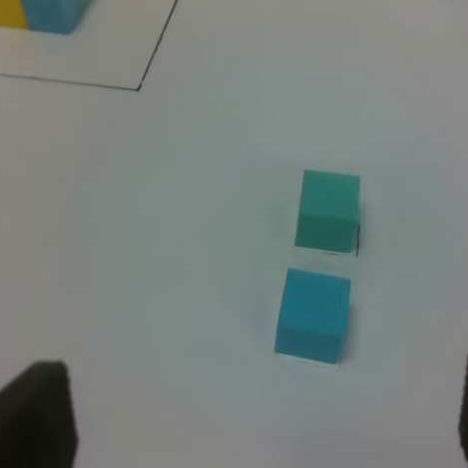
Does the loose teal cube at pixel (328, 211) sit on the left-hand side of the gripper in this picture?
no
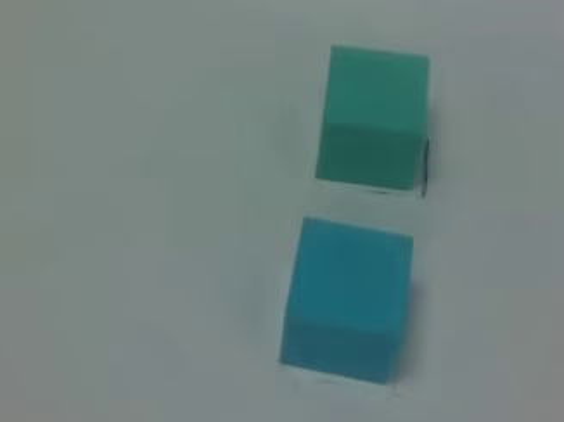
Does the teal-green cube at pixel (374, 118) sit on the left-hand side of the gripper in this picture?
no
